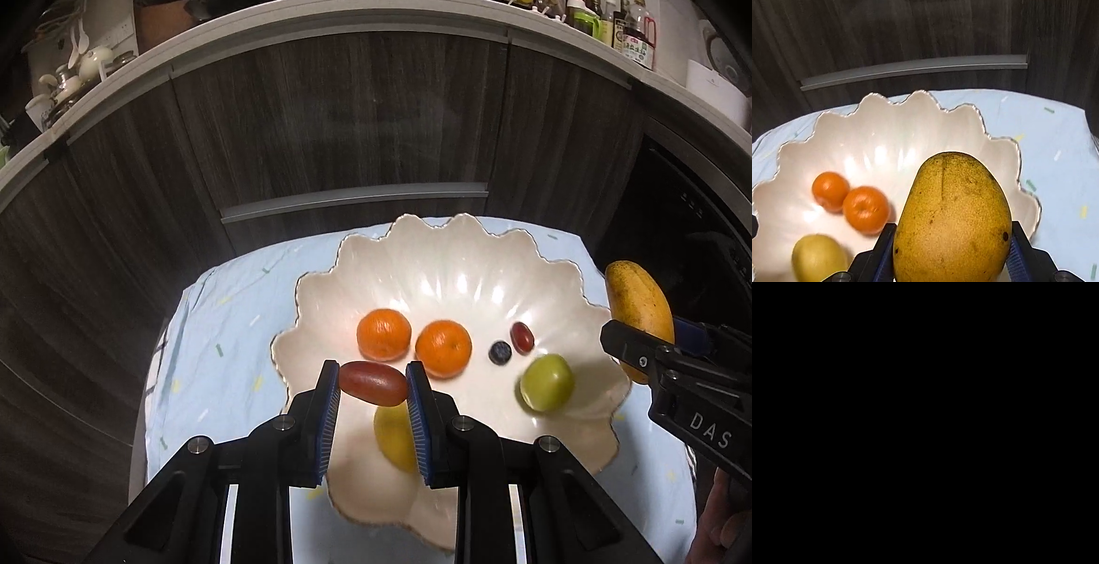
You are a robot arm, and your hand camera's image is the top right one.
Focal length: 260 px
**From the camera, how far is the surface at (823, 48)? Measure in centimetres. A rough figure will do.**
55 cm.

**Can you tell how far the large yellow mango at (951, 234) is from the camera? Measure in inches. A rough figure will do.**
3 in.

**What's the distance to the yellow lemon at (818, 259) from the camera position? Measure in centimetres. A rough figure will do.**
19 cm.

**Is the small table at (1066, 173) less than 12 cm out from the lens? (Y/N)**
N.

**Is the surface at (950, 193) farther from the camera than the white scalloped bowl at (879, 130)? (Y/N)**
N.

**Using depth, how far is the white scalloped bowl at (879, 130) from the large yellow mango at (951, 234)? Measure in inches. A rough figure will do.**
9 in.

